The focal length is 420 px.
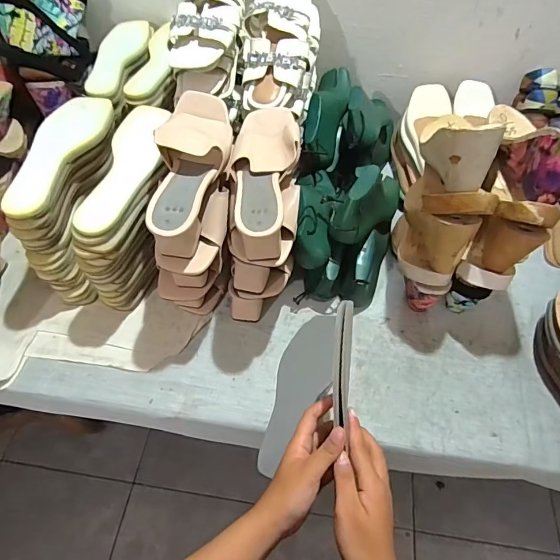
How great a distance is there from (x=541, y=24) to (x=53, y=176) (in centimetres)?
83.1

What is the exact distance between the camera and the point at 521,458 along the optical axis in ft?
1.839

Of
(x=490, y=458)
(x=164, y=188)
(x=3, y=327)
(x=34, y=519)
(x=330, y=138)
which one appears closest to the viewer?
(x=164, y=188)

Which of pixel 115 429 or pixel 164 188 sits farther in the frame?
pixel 115 429

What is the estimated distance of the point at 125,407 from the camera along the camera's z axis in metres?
0.595

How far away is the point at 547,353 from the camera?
2.048 ft

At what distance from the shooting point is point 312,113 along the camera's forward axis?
0.736 meters

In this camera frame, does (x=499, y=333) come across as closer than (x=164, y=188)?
No

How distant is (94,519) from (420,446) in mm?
1016

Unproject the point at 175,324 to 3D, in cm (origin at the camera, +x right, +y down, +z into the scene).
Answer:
(-16.5, 7.0, 65.7)

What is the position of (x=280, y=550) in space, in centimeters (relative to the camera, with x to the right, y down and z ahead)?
(0.2, 71.3, 111.0)

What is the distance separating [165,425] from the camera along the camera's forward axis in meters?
0.589

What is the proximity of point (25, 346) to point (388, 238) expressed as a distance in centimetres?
62.0

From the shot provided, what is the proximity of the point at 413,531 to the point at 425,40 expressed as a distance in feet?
3.984

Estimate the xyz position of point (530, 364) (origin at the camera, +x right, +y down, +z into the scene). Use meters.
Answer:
(0.387, 0.130, 0.644)

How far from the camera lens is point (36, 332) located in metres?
0.644

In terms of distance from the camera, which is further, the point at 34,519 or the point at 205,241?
the point at 34,519

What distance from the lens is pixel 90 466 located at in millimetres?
1240

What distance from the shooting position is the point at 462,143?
457 mm

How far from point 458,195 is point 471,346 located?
28.5 cm

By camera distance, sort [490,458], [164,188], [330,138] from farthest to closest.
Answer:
[330,138], [490,458], [164,188]

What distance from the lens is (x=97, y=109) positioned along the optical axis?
61.2 centimetres

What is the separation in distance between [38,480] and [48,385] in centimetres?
82.7
